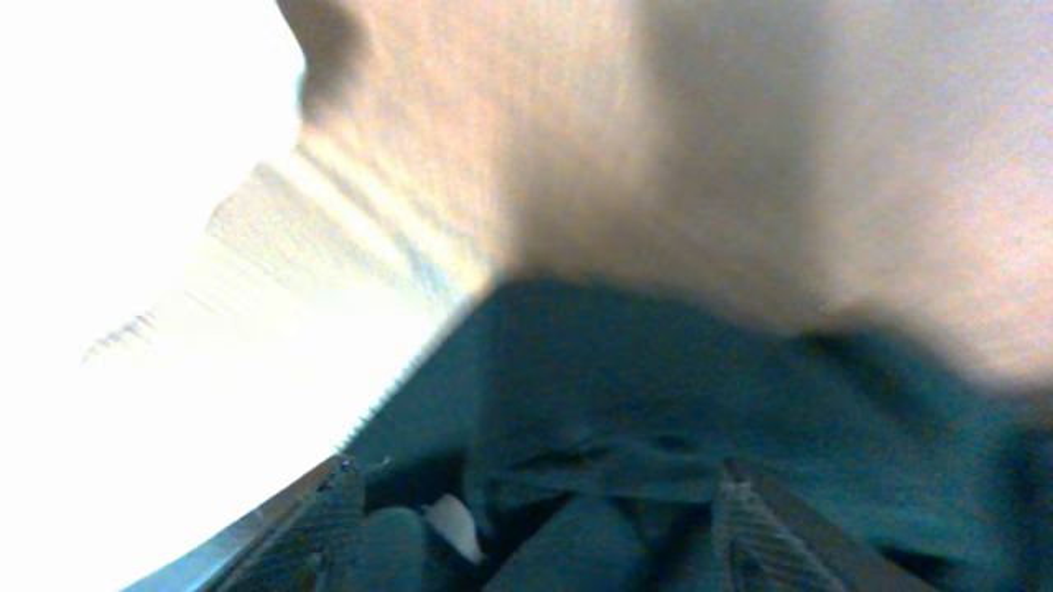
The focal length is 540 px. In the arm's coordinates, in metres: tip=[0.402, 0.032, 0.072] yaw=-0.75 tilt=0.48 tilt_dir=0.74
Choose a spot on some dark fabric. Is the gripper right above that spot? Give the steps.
Dark fabric: at (571, 416)
Spot straight below the gripper: (516, 399)
Gap right in the image ≈ 0.019 m
Gap up in the image ≈ -0.006 m
Image right, in the arm's axes = (cos(yaw), sin(yaw)) = (cos(-0.75), sin(-0.75)) = (0.732, -0.682)
Image up, in the arm's axes = (-sin(yaw), cos(yaw)) = (0.682, 0.732)
Move = gap right × image right + gap up × image up = 0.019 × (0.732, -0.682) + (-0.006) × (0.682, 0.732) = (0.010, -0.017) m
Goal = tip + move = (0.402, 0.032) + (0.010, -0.017) = (0.412, 0.015) m
Length of the move = √(0.010² + (-0.017)²) = 0.01972 m
Lined up (within 0.02 m)? 0.01972 < 0.02, so yes
